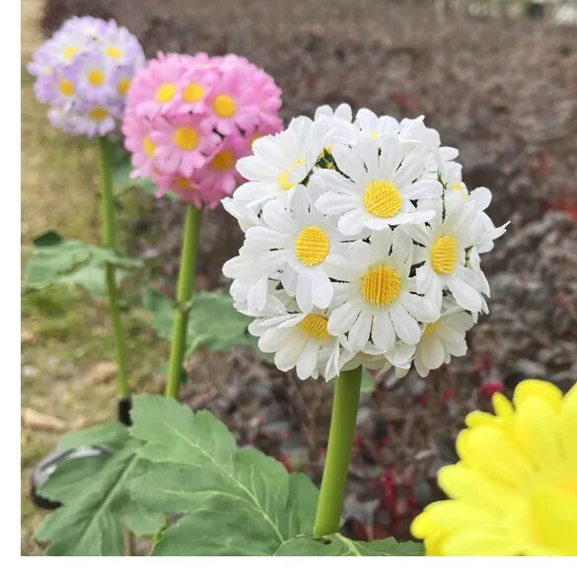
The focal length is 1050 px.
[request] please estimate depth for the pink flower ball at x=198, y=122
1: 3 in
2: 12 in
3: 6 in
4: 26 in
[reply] 4
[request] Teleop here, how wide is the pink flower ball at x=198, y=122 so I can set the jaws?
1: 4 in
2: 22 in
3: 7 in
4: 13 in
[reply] 1
